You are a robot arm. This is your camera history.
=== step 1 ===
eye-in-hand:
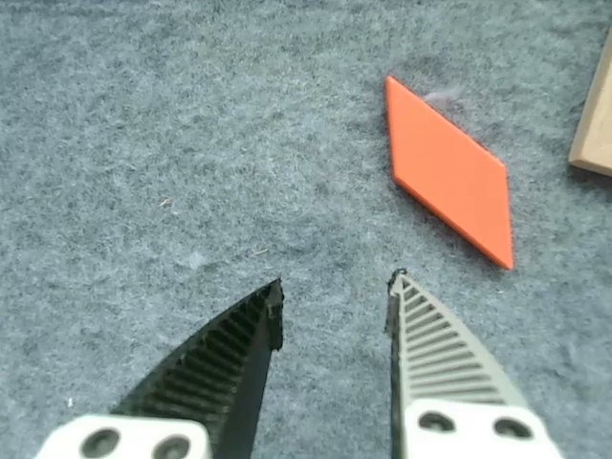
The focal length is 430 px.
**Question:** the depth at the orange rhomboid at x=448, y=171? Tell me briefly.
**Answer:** 141mm or so.

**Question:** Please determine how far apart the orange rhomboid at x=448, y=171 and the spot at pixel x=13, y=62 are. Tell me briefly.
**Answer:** The distance is about 171mm.

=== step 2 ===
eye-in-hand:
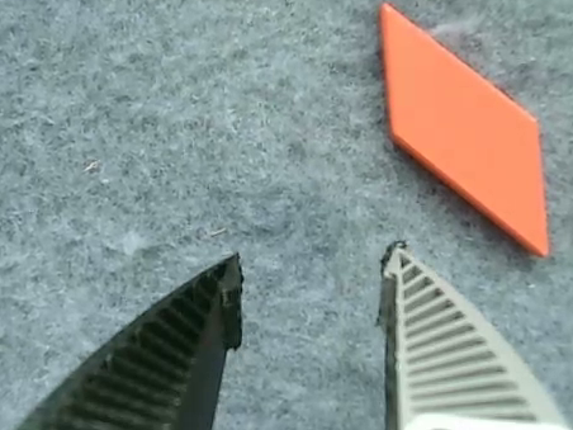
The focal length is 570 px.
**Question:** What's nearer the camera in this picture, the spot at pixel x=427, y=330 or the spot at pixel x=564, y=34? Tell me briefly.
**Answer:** I'd say the spot at pixel x=427, y=330.

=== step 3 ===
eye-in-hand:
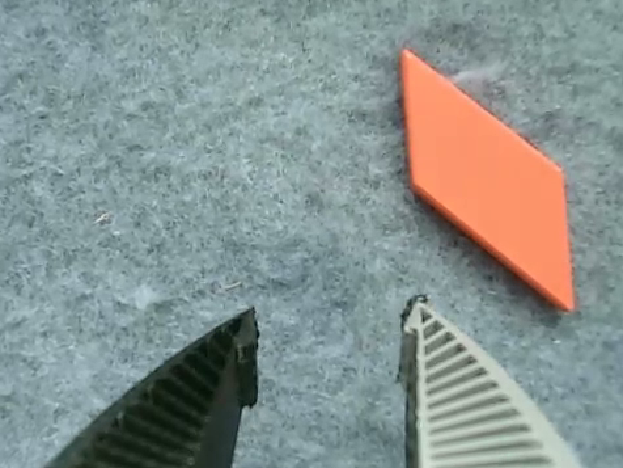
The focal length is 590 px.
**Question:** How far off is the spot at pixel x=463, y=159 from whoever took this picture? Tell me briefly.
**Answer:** Roughly 146mm from the viewpoint.

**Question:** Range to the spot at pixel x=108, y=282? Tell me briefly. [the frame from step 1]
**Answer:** 163mm, roughly.

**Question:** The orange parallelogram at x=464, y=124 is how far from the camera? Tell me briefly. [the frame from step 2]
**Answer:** Looks like 143mm.

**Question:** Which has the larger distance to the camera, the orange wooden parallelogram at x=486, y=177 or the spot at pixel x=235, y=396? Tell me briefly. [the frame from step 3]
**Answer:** the orange wooden parallelogram at x=486, y=177

